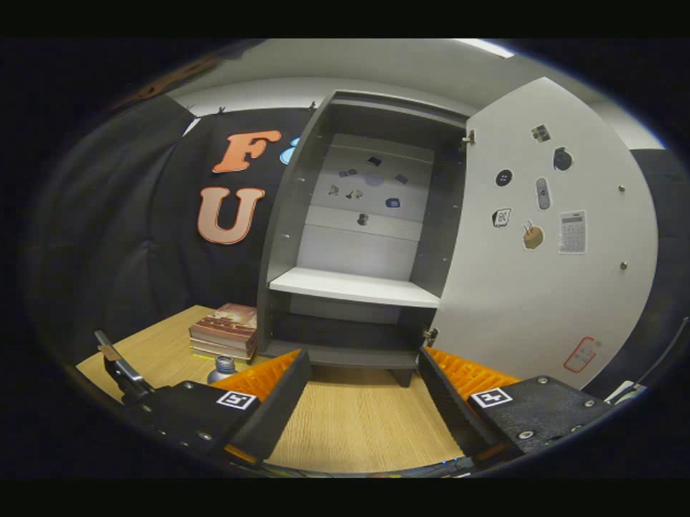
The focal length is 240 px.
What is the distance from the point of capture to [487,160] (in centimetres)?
34.1

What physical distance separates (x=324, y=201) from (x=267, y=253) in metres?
0.367

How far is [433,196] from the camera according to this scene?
0.670 metres

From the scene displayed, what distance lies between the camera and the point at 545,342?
0.163m

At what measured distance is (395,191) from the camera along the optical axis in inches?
28.70

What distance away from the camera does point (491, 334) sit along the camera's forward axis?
0.883 feet

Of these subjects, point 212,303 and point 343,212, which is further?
point 212,303

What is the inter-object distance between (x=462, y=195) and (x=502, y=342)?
369mm

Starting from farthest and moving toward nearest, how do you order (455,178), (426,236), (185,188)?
1. (185,188)
2. (426,236)
3. (455,178)

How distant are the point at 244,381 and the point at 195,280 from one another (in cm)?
103.0

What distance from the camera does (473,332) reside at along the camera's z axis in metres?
0.321

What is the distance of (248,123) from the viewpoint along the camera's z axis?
84.3 cm

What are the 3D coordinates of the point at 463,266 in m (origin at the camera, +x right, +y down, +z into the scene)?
(0.230, 0.016, 0.401)

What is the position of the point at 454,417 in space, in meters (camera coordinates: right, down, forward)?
(0.045, 0.076, 0.065)

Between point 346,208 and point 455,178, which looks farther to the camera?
point 346,208

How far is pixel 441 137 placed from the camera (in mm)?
567

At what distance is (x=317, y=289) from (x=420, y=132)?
0.595 meters

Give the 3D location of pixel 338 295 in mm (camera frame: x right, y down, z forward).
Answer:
(-13, 85, 456)

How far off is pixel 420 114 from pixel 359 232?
0.452m

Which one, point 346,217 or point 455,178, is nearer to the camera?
point 455,178

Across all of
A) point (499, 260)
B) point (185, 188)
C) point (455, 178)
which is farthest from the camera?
point (185, 188)

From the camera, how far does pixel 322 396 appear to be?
0.481 m

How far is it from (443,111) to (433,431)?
912 mm
